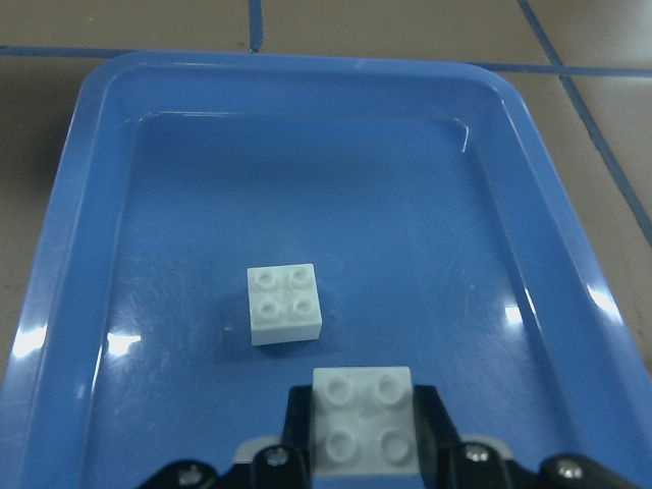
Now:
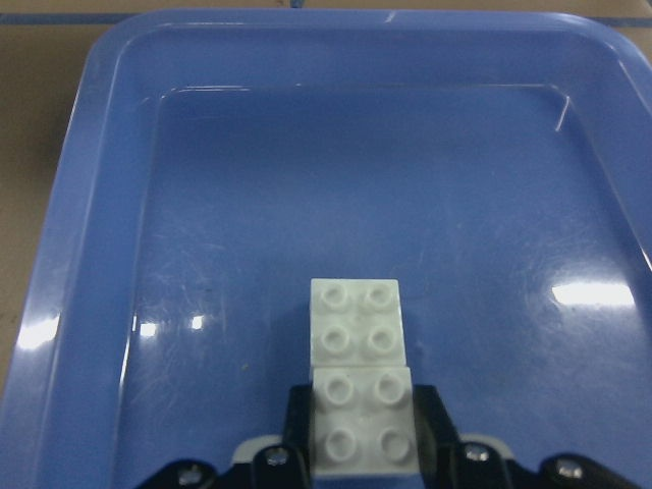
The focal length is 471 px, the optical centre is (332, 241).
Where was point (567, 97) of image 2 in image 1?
[467, 127]
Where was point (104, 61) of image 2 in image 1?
[95, 91]
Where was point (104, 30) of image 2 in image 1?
[93, 62]
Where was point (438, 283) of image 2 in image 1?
[351, 268]
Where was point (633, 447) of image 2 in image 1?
[486, 387]
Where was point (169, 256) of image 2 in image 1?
[142, 243]
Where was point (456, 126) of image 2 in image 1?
[377, 149]
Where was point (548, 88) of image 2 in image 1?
[452, 120]
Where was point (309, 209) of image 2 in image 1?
[255, 210]
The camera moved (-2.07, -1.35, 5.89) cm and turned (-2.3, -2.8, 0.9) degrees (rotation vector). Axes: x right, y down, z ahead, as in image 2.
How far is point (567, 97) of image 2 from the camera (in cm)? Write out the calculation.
Same point in image 1: (467, 127)
Lens distortion: small
Corrected for the turn = (467, 127) rotated by (2.3, 2.8, -0.9) degrees = (492, 102)
Disparity in x = 492 - 567 = -75 px
Pixels from centre = 492 - 332 = 160 px
Depth = (focal length · move right - pixels from centre · move ahead) / disparity = (471 · (-2.07) - 160 · 5.89) / (-75) = (-974.97 - 942.4) / (-75) = -1917.37 / (-75) = 25.6 cm
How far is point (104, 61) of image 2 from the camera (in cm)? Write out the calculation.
Same point in image 1: (95, 91)
Lens distortion: small
Corrected for the turn = (95, 91) rotated by (2.3, 2.8, -0.9) degrees = (118, 77)
Disparity in y = 77 - 61 = 16 px
Pixels from centre = 77 - 241 = -164 px
Depth = (focal length · move down - pixels from centre · move ahead) / disparity = (471 · (-1.35) - (-164) · 5.89) / 16 = (-635.85 - (-965.96)) / 16 = 330.11 / 16 = 20.6 cm
